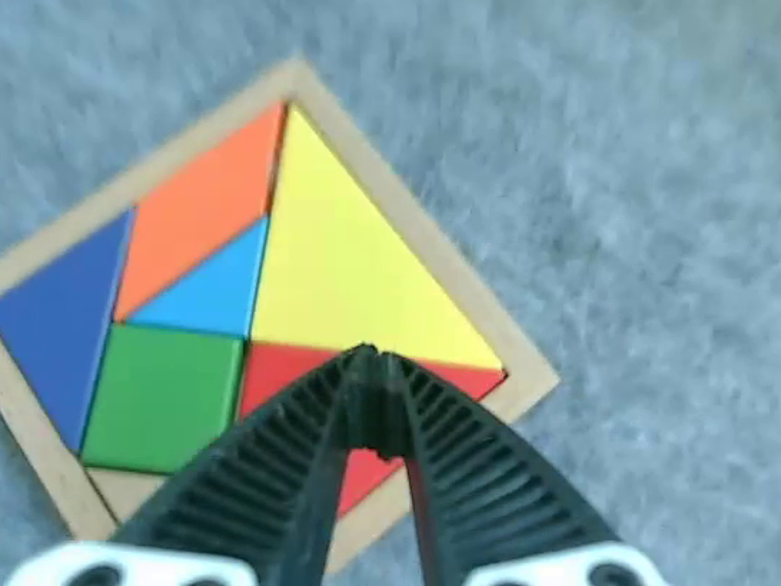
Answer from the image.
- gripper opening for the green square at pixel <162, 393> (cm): 3.6
